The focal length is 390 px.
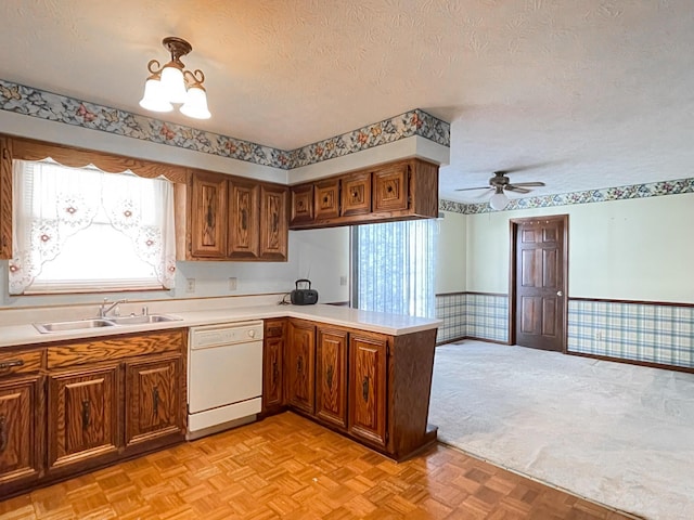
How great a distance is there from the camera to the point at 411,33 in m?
1.82

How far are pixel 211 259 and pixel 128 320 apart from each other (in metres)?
0.77

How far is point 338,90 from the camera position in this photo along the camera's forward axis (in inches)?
96.7

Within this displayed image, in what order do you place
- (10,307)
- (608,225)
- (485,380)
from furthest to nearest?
(608,225) → (485,380) → (10,307)

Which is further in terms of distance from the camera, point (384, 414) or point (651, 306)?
point (651, 306)

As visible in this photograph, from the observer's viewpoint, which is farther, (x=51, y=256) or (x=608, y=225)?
(x=608, y=225)

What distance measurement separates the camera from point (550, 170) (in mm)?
4418

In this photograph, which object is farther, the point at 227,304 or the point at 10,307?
the point at 227,304

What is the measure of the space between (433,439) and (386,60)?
101 inches

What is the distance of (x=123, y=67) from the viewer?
7.22 feet

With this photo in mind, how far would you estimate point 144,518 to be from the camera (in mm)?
1996

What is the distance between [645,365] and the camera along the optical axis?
5129 millimetres

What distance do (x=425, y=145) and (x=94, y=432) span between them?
2855 millimetres

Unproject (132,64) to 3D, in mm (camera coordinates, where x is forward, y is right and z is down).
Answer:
(2162, -1177, -1076)

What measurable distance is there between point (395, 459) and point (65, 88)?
319 centimetres

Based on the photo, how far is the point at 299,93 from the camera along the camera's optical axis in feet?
8.27

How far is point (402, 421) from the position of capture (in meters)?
2.65

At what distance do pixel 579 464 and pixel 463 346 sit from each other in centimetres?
370

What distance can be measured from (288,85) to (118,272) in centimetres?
192

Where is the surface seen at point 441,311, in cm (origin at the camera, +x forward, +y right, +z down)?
(632, 152, 83)

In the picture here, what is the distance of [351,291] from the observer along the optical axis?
468 cm

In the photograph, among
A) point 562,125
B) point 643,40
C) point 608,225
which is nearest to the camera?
point 643,40

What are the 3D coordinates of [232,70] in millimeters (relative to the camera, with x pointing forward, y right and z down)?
(2221, -646, -1068)
